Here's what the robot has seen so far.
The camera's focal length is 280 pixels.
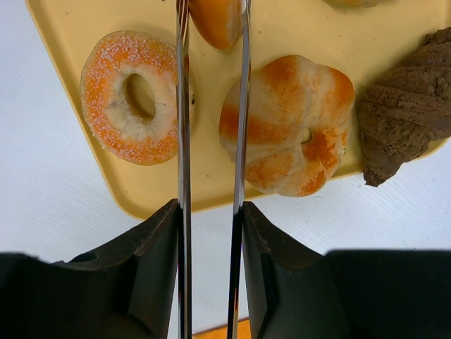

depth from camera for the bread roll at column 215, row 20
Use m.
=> The bread roll at column 215, row 20 lies at roughly 0.164 m from the camera.
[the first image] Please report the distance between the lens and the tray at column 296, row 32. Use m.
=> The tray at column 296, row 32 sits 0.208 m from the camera.
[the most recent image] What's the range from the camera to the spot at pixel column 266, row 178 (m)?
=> The distance between the lens and the spot at pixel column 266, row 178 is 0.208 m.
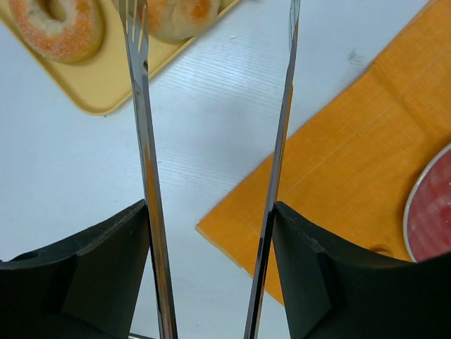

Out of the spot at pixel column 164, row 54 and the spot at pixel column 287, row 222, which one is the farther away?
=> Comparing how far the spot at pixel column 164, row 54 and the spot at pixel column 287, row 222 are from the camera, the farther is the spot at pixel column 164, row 54.
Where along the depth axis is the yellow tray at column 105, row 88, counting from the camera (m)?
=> The range from the camera to the yellow tray at column 105, row 88 is 0.313 m.
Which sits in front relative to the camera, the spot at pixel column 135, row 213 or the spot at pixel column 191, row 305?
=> Of the spot at pixel column 135, row 213 and the spot at pixel column 191, row 305, the shallower in depth is the spot at pixel column 135, row 213.
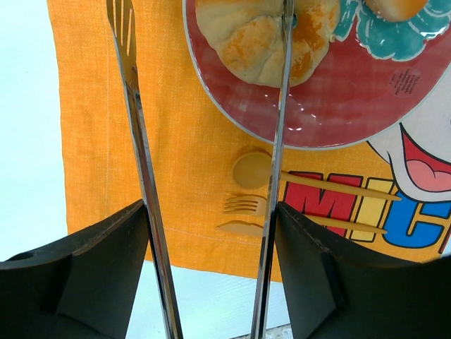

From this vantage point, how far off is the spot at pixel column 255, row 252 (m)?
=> By my estimate, the spot at pixel column 255, row 252 is 0.310 m from the camera.
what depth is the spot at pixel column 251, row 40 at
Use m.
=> The distance from the camera to the spot at pixel column 251, row 40 is 0.190 m.
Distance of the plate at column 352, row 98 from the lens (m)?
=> Along the camera's viewing axis, the plate at column 352, row 98 is 0.237 m out.
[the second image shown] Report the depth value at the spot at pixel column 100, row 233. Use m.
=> Seen from the camera, the spot at pixel column 100, row 233 lies at a depth of 0.095 m.
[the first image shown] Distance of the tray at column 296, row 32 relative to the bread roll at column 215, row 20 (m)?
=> The real-world distance between the bread roll at column 215, row 20 and the tray at column 296, row 32 is approximately 0.076 m.
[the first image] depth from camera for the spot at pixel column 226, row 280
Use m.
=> The z-distance from the camera to the spot at pixel column 226, row 280 is 0.302 m.
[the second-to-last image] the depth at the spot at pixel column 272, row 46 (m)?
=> The photo places the spot at pixel column 272, row 46 at a depth of 0.296 m.
